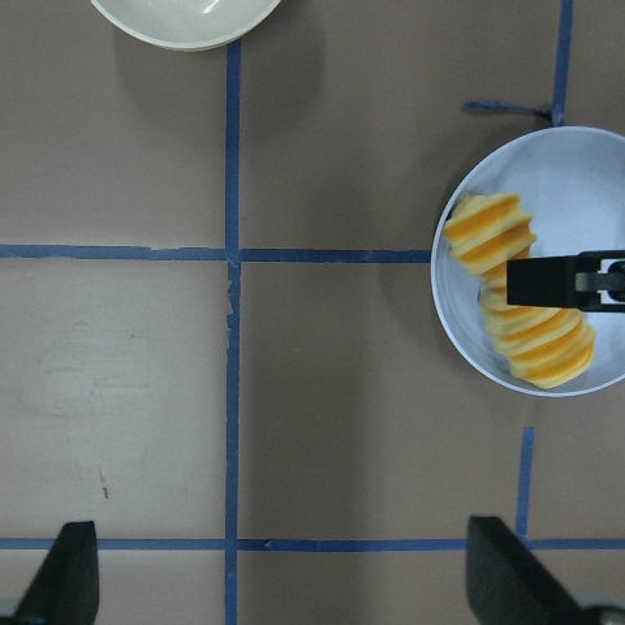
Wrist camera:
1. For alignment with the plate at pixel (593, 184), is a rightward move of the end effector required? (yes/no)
yes
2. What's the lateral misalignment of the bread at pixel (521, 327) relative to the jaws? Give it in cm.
19.5 centimeters to the right
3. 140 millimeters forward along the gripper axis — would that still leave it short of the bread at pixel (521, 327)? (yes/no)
yes
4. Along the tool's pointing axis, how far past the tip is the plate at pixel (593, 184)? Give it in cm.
about 31.7 centimeters
